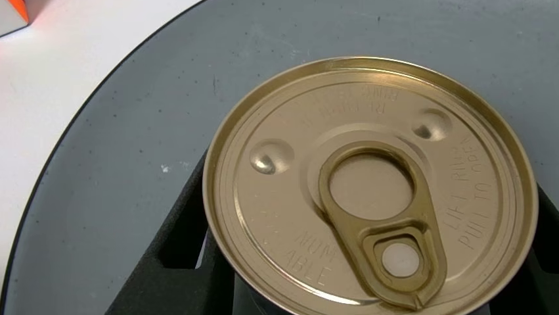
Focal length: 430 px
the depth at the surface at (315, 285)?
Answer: 8.2 centimetres.
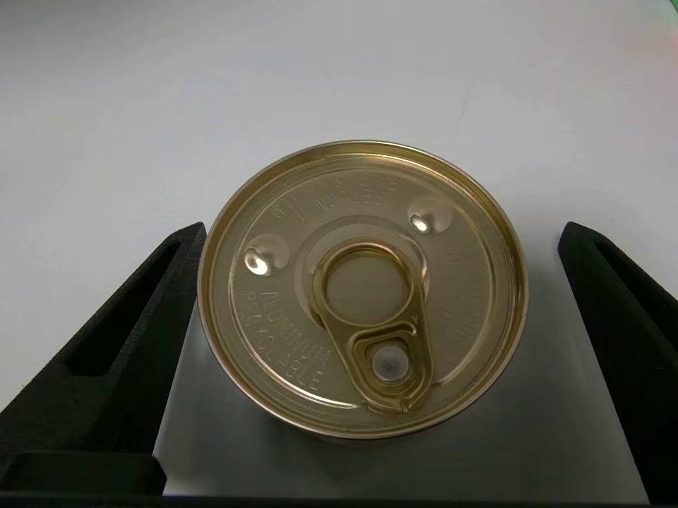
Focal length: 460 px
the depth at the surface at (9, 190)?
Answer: 15.6 centimetres.
